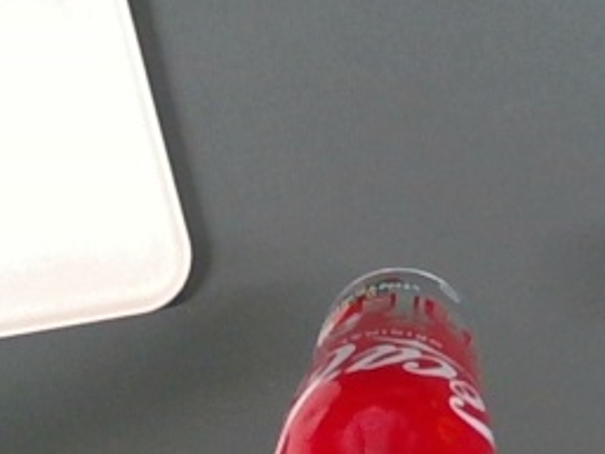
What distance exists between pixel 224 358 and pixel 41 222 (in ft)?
0.392

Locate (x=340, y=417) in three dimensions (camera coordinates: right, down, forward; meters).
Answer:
(0.008, 0.039, 0.184)

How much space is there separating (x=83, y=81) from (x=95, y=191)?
56 mm

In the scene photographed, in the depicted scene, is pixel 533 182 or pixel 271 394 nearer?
pixel 533 182

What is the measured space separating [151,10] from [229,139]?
72 millimetres

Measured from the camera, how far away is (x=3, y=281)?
50.2 centimetres

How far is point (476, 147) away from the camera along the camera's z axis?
465 mm

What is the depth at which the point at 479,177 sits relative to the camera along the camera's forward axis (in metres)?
0.469

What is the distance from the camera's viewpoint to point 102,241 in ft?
1.615

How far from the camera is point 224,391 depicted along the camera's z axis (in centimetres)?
50.9

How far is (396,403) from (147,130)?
0.319 metres

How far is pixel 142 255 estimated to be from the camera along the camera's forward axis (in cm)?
49.2

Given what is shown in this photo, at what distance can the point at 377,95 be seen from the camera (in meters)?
0.464

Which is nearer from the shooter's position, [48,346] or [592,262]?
[592,262]

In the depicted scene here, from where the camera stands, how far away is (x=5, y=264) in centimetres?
50.0

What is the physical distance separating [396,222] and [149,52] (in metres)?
0.150

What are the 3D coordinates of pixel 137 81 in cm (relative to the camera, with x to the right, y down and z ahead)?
(-8.0, -7.2, 47.2)

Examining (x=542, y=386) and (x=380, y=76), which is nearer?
(x=380, y=76)

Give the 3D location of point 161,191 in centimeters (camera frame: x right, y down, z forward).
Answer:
(-7.1, -1.7, 48.3)

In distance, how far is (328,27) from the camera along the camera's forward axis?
45.9cm

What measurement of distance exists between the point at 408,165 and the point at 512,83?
0.220 feet
